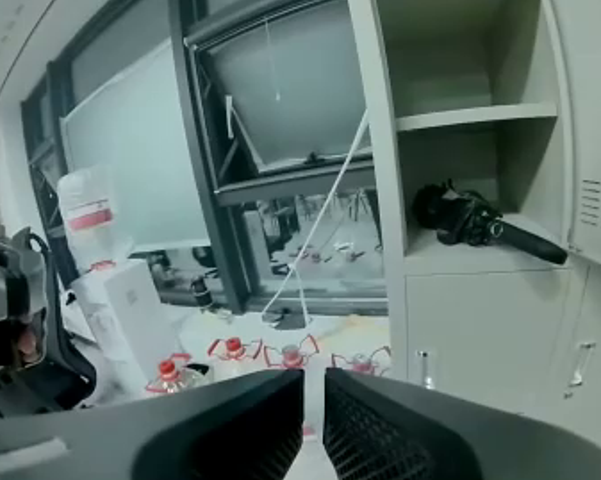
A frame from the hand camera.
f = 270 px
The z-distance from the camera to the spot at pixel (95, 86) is 170.5 centimetres.
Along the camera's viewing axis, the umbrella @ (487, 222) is 34.6 centimetres out.
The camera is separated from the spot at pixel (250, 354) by 102.4 centimetres.
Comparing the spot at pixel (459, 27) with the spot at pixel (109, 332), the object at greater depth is the spot at pixel (109, 332).
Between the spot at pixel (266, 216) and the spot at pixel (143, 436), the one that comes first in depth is the spot at pixel (143, 436).
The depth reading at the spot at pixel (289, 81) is 122.4 centimetres.
